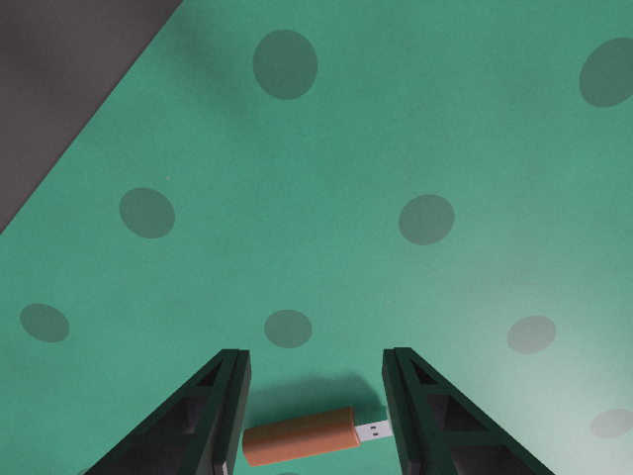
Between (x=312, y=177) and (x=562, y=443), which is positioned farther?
(x=562, y=443)

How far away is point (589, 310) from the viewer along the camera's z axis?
0.431 ft

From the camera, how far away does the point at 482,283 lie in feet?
0.418

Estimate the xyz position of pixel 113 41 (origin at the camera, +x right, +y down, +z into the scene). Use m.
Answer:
(-0.049, -0.048, 0.099)

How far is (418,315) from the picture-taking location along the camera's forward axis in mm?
133

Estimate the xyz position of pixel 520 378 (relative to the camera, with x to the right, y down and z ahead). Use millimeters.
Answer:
(72, 50, 144)

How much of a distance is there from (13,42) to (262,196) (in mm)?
71

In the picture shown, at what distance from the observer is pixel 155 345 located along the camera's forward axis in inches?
5.50

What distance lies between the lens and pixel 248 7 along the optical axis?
0.314ft

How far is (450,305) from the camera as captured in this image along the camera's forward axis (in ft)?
0.430

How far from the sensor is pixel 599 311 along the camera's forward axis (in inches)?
5.18

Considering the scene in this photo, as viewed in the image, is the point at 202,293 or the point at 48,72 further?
the point at 202,293

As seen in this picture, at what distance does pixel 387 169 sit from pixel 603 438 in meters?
0.139

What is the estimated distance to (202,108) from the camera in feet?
0.347

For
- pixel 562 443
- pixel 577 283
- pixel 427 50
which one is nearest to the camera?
pixel 427 50

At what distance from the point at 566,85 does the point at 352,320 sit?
0.290 feet

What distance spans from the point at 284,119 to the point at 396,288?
0.202 ft
